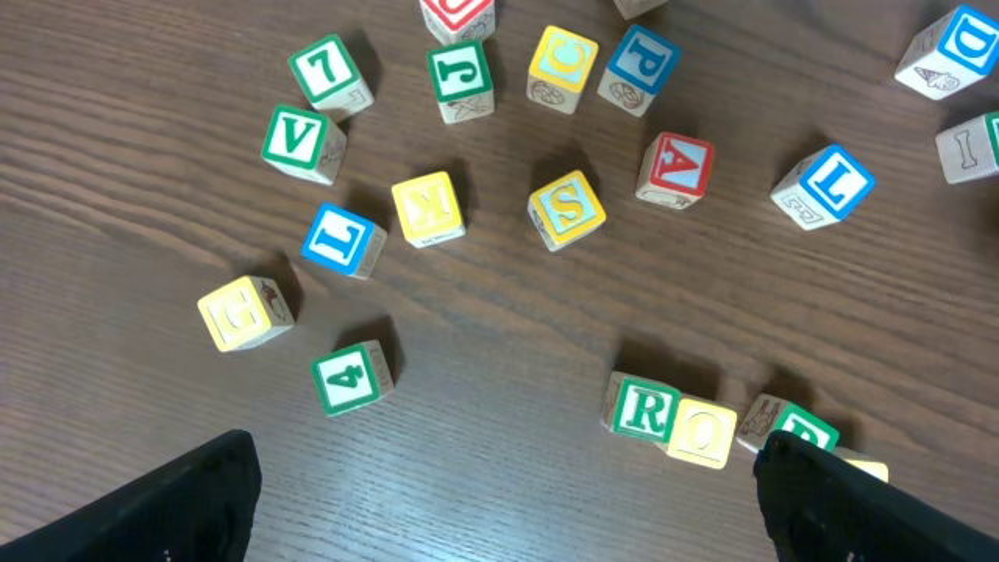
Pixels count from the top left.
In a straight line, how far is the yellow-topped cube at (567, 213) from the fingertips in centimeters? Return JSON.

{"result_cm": 18.0}

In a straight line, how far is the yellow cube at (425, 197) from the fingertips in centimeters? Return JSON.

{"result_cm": 18.5}

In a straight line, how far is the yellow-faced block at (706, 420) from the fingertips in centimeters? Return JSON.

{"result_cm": 18.8}

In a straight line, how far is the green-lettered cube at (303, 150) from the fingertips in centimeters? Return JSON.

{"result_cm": 22.1}

